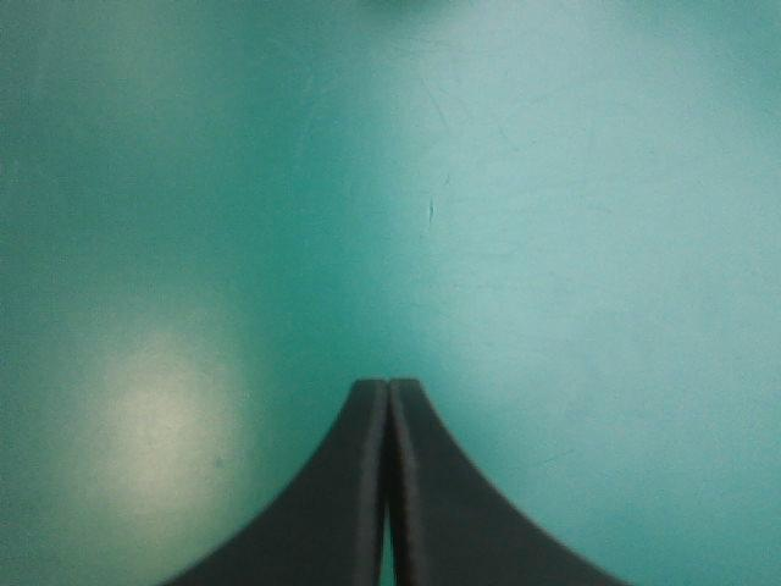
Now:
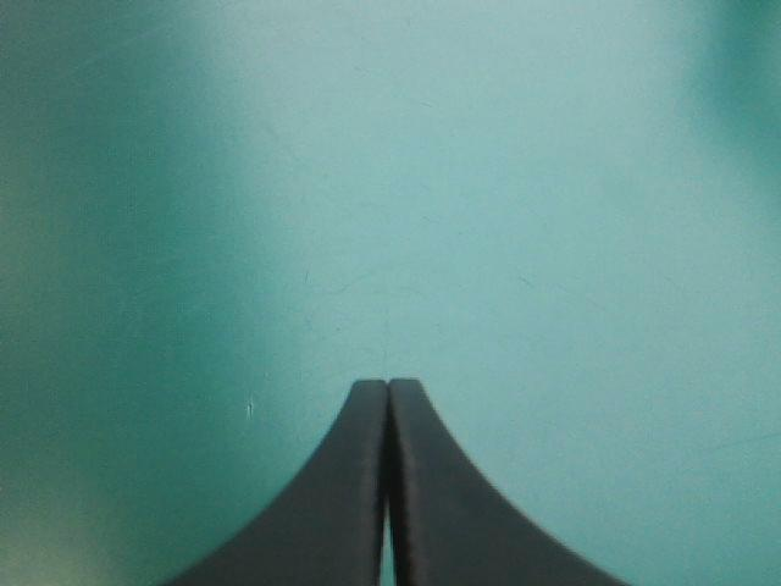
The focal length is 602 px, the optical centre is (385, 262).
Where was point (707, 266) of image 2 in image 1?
out of view
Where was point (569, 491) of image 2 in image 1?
[779, 356]
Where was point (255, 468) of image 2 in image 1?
[432, 271]
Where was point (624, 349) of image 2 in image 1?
out of view
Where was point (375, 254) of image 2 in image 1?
[593, 58]
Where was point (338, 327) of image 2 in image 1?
[537, 138]
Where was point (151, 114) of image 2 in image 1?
out of view
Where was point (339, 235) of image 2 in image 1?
[554, 30]
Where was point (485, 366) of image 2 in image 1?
[705, 206]
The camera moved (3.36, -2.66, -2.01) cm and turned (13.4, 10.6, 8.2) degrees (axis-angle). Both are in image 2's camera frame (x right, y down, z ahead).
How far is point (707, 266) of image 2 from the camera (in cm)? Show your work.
In image 1: out of view, so can't triangulate
Depth ≈ 31.4 cm
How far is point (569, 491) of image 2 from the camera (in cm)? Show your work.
In image 1: (779, 356)
Lens distortion: small
With the camera's turn undone = (779, 356) rotated by (-13.4, -10.6, -8.2) degrees = (669, 442)
Shift in x = 669 − 569 = 100 px
Pixels from centre = 669 − 385 = 284 px
Depth = (focal length × move right − pixels from centre × move ahead) / shift = (602 × 3.36 − 284 × (-2.01)) / 100 = (2022.72 − (-570.84)) / 100 = 2593.56 / 100 = 25.9 cm
